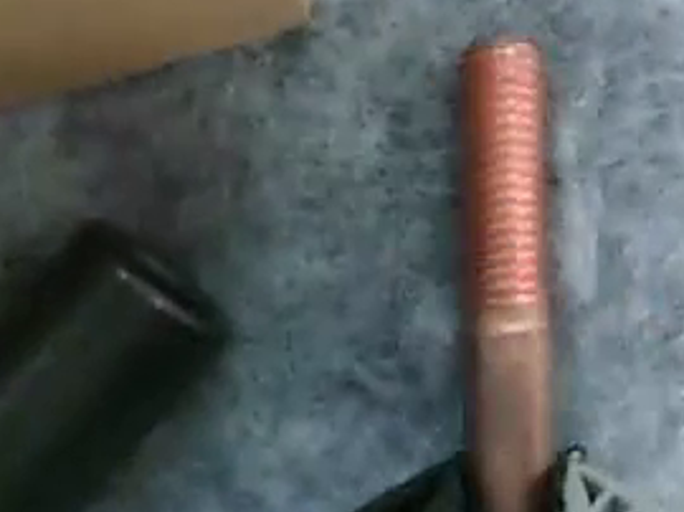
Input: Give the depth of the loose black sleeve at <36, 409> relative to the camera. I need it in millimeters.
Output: 111 mm
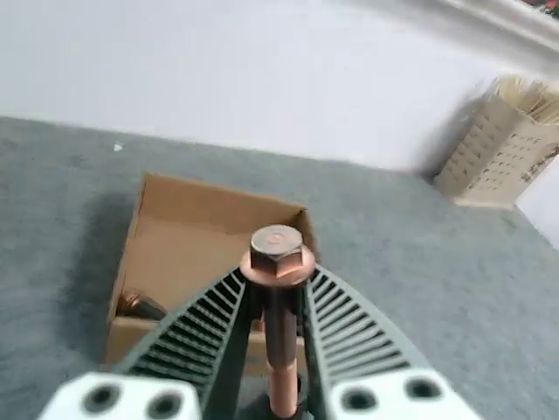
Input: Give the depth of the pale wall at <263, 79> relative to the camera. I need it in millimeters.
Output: 474 mm
